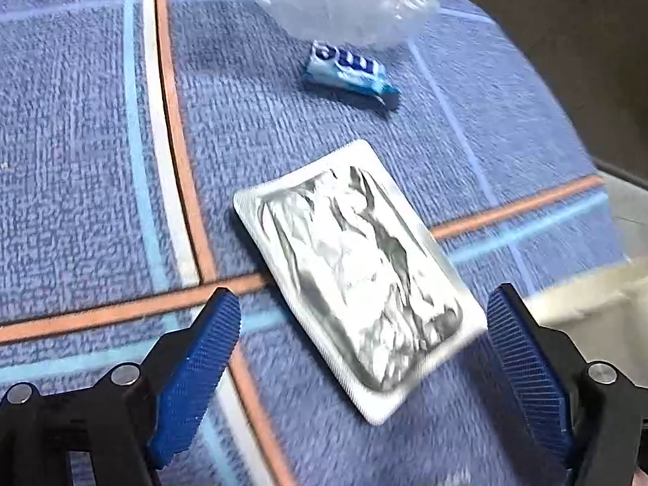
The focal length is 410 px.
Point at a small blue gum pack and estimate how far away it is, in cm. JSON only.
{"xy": [349, 70], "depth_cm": 18.6}
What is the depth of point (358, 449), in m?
0.125
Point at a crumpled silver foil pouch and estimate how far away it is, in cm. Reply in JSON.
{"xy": [356, 277], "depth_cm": 14.4}
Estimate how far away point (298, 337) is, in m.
0.136
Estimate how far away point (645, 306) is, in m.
0.110
